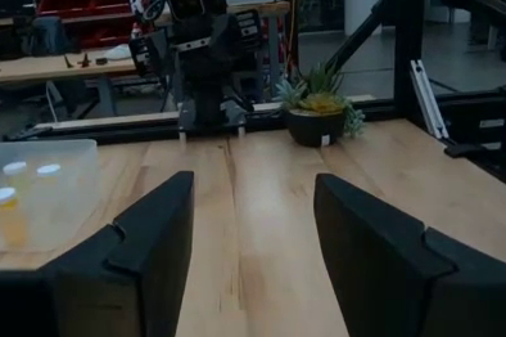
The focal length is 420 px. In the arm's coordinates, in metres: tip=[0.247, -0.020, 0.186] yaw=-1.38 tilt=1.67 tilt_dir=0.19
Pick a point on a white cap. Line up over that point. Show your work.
White cap: at (3, 196)
Spot straight below the gripper: below the image
Offset right in the image ≈ -0.259 m
Offset up in the image ≈ 0.308 m
Image right, in the arm's axes = (cos(yaw), sin(yaw)) = (cos(-1.38), sin(-1.38)) = (0.190, -0.982)
Image up, in the arm's axes = (-sin(yaw), cos(yaw)) = (0.982, 0.190)
Move = offset right · image right + offset up · image up = -0.259 · (0.190, -0.982) + 0.308 · (0.982, 0.190) = (0.253, 0.313) m
Goal = tip + move = (0.247, -0.020) + (0.253, 0.313) = (0.500, 0.293) m
Length of the move = √(0.253² + 0.313²) = 0.402 m
Lined up before the move (within 0.02 m)? 0.402 ≥ 0.02, so no
